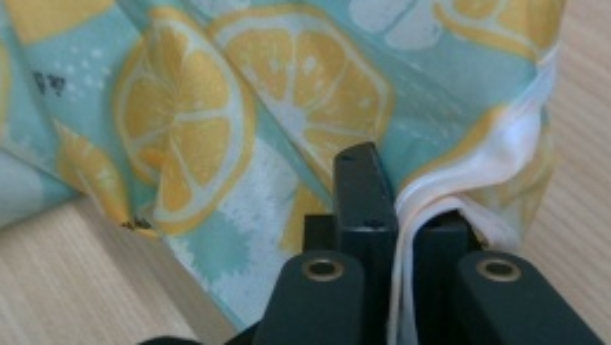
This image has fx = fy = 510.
Please determine whether the white hem located at (477, 173) is closer to the camera than the spot at (586, 298).
=> yes
depth check: the spot at (454, 289) vs the spot at (317, 10), which is farther
=> spot at (317, 10)
The spot at (288, 270) and the spot at (307, 67): which is further from the camera?
=> spot at (307, 67)
please estimate depth for the spot at (359, 157)
I need it in inches. Number only.
=> 4.3
